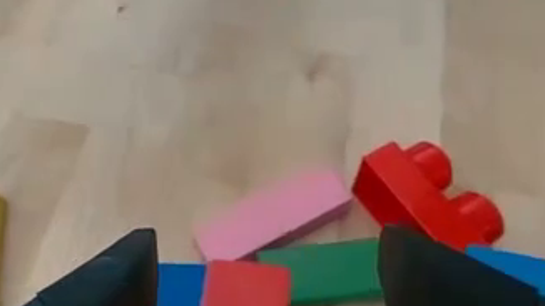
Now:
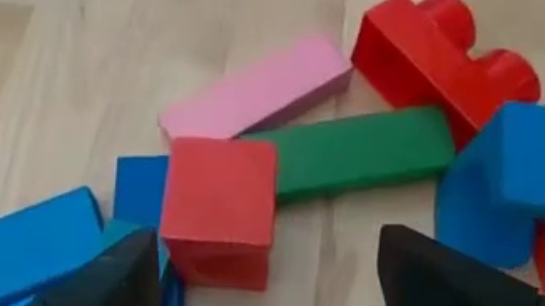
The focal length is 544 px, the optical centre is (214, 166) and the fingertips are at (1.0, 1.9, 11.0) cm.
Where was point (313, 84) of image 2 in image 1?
[320, 210]
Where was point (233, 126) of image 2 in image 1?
[253, 242]
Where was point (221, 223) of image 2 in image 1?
out of view
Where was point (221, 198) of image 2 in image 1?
out of view
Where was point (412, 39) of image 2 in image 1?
[399, 180]
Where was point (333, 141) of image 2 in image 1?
[335, 260]
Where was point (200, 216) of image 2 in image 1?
out of view
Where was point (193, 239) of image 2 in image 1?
out of view
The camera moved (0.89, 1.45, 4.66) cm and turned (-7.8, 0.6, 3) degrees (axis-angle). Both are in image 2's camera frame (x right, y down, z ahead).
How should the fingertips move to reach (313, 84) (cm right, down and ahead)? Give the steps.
Match in image 1: (320, 210)
Lens distortion: small
Corrected for the turn = (320, 210) rotated by (7.8, -0.6, -3) degrees = (314, 130)
Parallax in y = 130 - 84 = 46 px
Pixels from centre = 130 - 166 = -36 px
Depth = (focal length · move down - pixels from centre · move ahead) / parallax = (544 · 1.45 - (-36) · 4.66) / 46 = (788.8 - (-167.76)) / 46 = 956.56 / 46 = 20.8 cm
Right of the camera = (x - centre x) · depth / focal length = (313 - 214) · 20.8 / 544 = 3.8 cm
Down from the camera = (y - centre y) · depth / focal length = (84 - 166) · 20.8 / 544 = -3.1 cm
Offset = (right, down, depth) - fingertips = (3.8, -3.1, 20.8) - (1.0, 1.9, 11.0) = (2.8, -5.0, 9.8) cm
Between the fingers? no
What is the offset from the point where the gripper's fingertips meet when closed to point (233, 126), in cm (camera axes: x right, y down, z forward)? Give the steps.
Match in image 1: (253, 242)
Lens distortion: small
Corrected for the turn = (253, 242) rotated by (7.8, -0.6, -3) degrees = (249, 165)
Parallax in y = 165 - 126 = 39 px
Pixels from centre = 165 - 166 = -1 px
Depth = (focal length · move down - pixels from centre · move ahead) / parallax = (544 · 1.45 - (-1) · 4.66) / 39 = (788.8 - (-4.66)) / 39 = 793.46 / 39 = 20.3 cm
Right of the camera = (x - centre x) · depth / focal length = (233 - 214) · 20.3 / 544 = 0.7 cm
Down from the camera = (y - centre y) · depth / focal length = (126 - 166) · 20.3 / 544 = -1.5 cm
Offset = (right, down, depth) - fingertips = (0.7, -1.5, 20.3) - (1.0, 1.9, 11.0) = (-0.3, -3.4, 9.3) cm
Between the fingers? no
